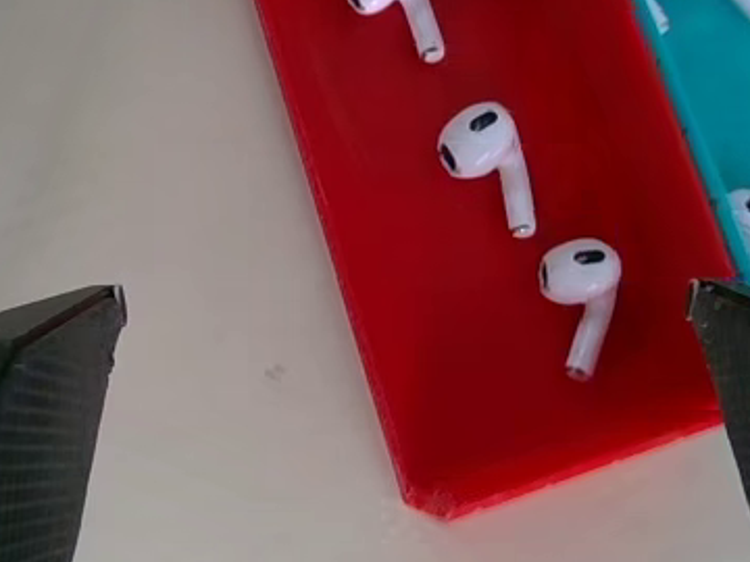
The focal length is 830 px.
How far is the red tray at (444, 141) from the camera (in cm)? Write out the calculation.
True size ≈ 9.9 cm
Edge pixels: (311, 182), (660, 75)
Size in pixels = √((660 - 311)² + (182 - 75)²) = 365 px
Distance from the camera = focal length × true size / size in pixels = 830 × 9.9 / 365 = 22.5 cm
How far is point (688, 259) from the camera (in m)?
0.22
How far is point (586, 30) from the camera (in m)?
0.24
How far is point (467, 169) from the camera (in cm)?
23.1
